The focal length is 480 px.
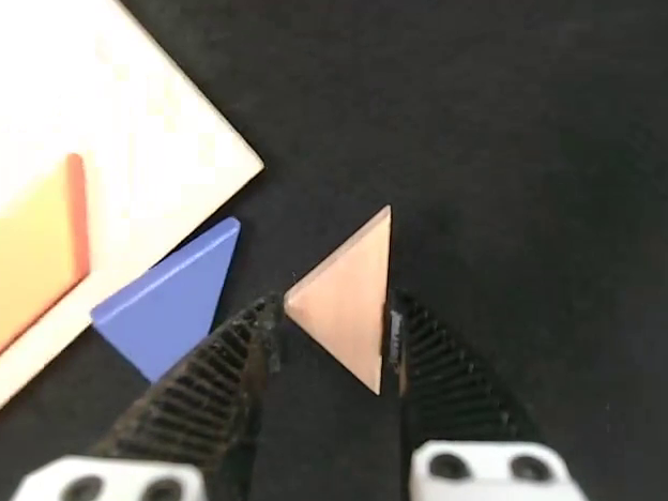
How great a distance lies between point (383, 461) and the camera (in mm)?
185

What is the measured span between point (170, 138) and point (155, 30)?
2.9cm

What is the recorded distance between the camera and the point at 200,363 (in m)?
0.103

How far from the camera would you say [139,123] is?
0.440 feet

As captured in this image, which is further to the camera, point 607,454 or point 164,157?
point 607,454

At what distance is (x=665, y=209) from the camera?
0.171 meters

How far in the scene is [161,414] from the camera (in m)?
0.089

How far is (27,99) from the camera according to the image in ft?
0.427

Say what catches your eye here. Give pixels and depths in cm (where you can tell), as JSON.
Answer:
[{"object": "small pink triangle", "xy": [351, 301]}, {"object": "dark blue triangle", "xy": [169, 297], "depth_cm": 14.4}]

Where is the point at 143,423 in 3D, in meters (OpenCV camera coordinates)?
(-0.034, 0.031, 0.087)

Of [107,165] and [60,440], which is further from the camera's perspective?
[60,440]

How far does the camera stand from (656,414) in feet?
0.650

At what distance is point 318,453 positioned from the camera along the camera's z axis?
18.0cm

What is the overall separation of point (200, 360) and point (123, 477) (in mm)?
32

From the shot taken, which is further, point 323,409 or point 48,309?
point 323,409

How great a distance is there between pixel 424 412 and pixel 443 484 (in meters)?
0.018

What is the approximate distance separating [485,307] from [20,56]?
6.32 inches

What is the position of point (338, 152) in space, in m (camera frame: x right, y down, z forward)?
(0.001, -0.030, 0.149)
